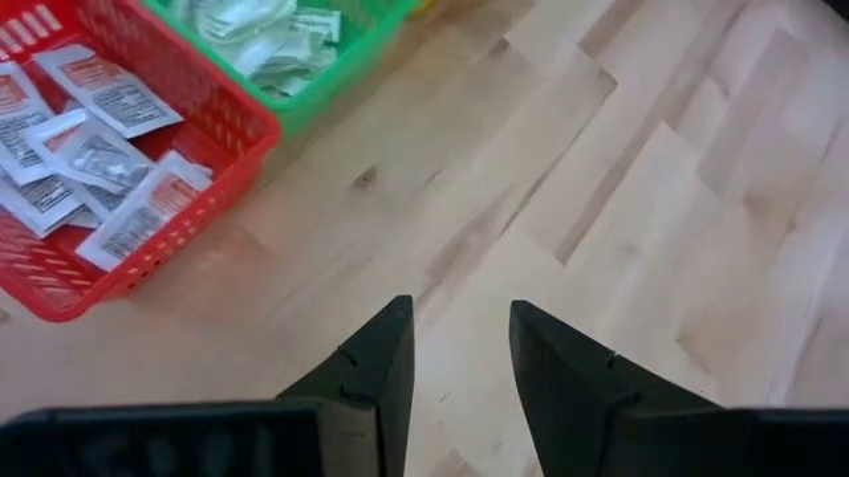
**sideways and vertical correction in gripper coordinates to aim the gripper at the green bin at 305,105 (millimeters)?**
69 millimeters left / 47 millimeters up.

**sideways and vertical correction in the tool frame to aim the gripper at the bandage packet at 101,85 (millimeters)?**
178 millimeters left / 57 millimeters up.

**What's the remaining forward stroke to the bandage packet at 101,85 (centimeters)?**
13.5 centimeters.

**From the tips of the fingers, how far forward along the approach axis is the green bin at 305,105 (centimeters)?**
11.9 centimeters.

